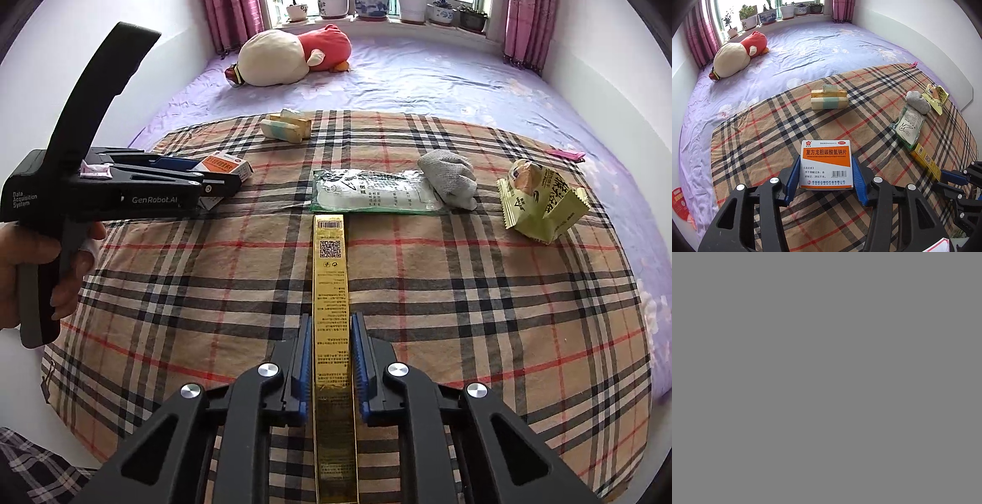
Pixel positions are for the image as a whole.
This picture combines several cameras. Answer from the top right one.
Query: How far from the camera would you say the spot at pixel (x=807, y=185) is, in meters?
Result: around 0.098 m
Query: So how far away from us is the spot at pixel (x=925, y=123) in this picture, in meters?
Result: around 0.154 m
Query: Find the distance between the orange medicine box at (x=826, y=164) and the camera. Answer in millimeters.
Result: around 107 mm
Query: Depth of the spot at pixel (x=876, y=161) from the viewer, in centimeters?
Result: around 12.6 cm
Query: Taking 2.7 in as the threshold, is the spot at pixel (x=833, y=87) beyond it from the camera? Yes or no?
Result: yes
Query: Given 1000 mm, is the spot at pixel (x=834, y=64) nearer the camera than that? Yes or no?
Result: yes
